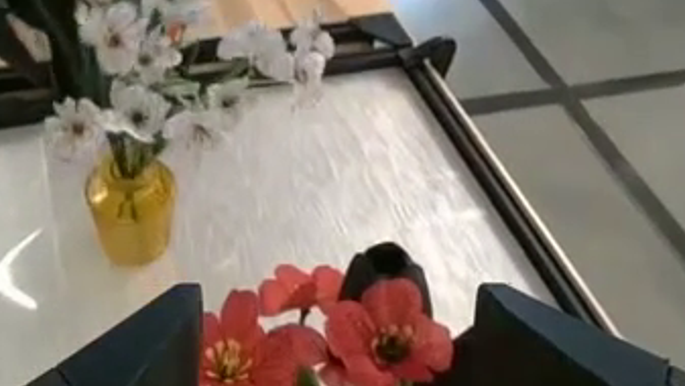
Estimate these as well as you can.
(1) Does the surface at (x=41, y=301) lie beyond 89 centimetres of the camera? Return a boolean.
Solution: false
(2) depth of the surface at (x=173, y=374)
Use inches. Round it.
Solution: 3 inches
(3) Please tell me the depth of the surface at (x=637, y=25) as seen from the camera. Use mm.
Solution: 2620 millimetres
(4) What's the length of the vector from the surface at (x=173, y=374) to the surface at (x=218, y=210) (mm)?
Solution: 555 millimetres
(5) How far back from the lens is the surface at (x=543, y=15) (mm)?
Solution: 2555 millimetres
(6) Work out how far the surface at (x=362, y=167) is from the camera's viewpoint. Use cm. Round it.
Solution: 70 centimetres
